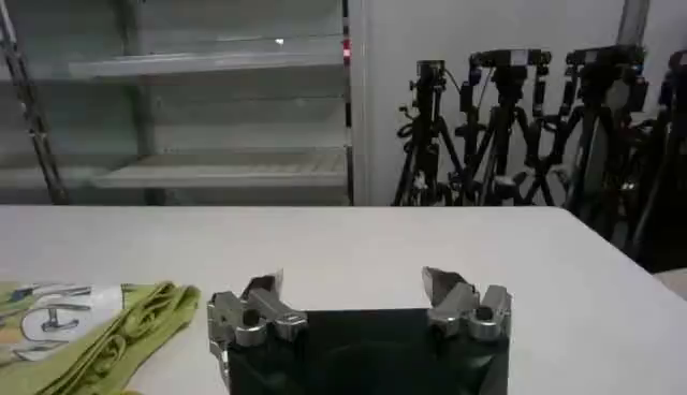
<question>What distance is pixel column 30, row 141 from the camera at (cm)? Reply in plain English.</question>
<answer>From where the picture was taken, pixel column 30, row 141 is about 155.6 centimetres away.</answer>
